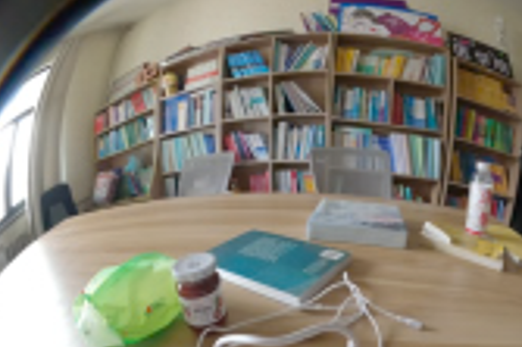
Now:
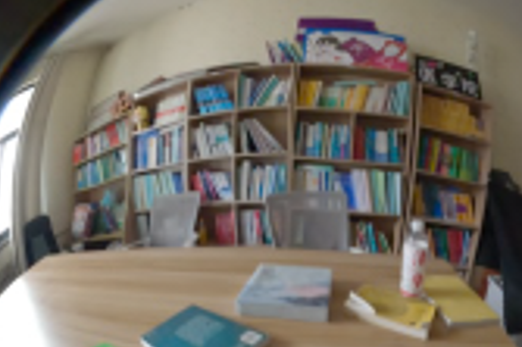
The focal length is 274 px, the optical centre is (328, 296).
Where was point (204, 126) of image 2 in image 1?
[238, 89]
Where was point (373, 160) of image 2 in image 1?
[411, 125]
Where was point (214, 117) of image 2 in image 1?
[248, 80]
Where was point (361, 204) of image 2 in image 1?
[399, 167]
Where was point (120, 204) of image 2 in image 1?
[146, 169]
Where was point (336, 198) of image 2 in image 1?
[377, 156]
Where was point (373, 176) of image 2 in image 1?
[412, 140]
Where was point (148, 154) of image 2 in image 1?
[178, 118]
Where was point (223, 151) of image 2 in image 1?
[258, 112]
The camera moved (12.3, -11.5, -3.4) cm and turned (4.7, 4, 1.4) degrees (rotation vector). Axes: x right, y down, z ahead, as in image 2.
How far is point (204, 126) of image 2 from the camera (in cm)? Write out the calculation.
In image 1: (238, 89)
Lens distortion: too large to triangulate
Estimated depth: about 156.7 cm
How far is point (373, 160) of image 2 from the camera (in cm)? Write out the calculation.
In image 1: (411, 125)
Lens distortion: too large to triangulate
Estimated depth: about 170.5 cm
